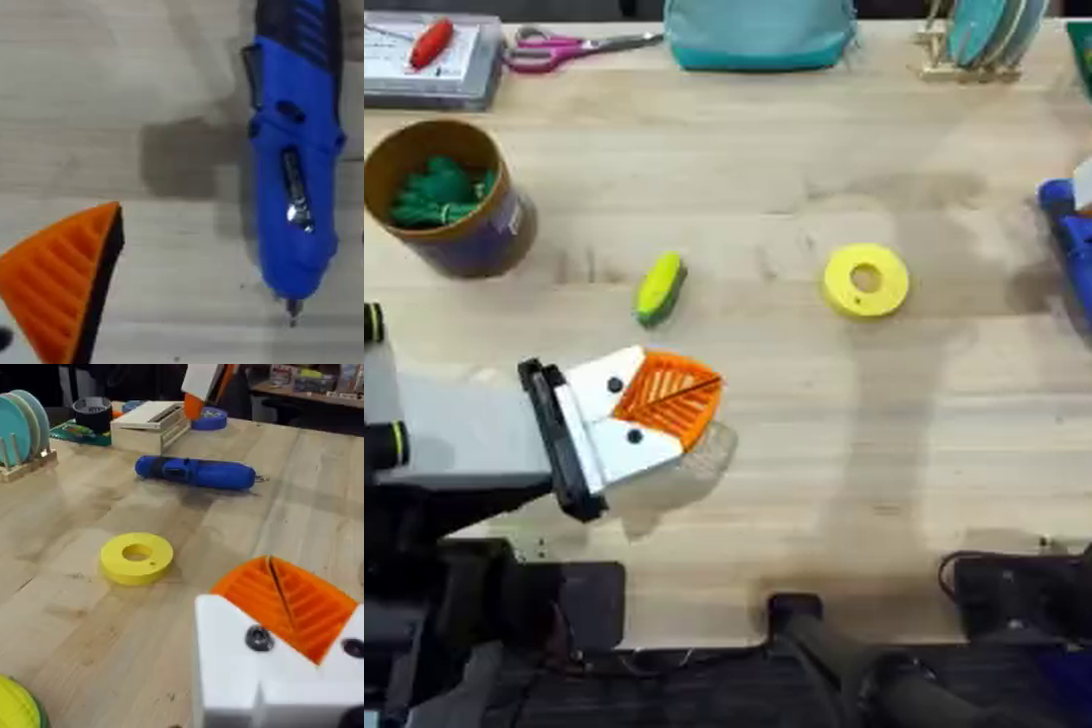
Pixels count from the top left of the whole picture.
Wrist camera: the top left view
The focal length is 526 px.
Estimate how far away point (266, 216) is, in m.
0.313
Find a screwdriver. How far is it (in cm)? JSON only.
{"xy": [291, 142], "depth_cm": 29.7}
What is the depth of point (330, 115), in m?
0.298
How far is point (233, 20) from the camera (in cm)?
31.7
